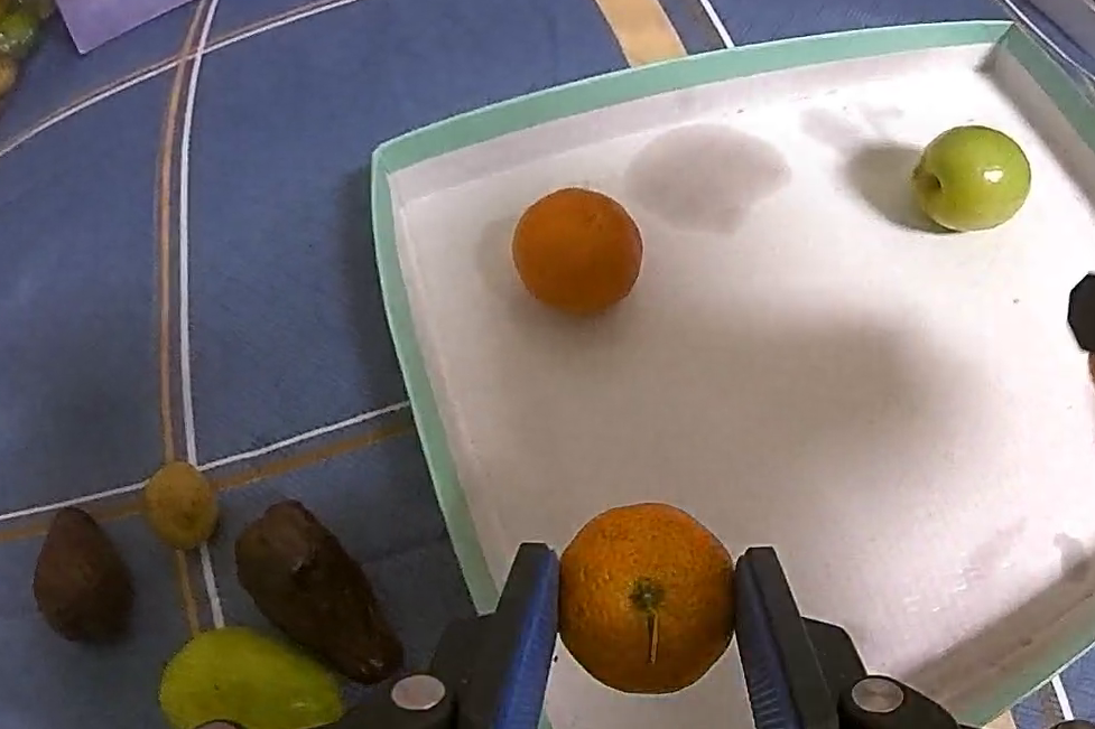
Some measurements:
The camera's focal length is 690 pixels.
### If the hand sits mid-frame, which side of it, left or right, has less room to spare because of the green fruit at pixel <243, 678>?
left

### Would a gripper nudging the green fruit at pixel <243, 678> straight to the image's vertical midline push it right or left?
right

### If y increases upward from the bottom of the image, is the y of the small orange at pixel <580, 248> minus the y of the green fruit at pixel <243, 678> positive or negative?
positive

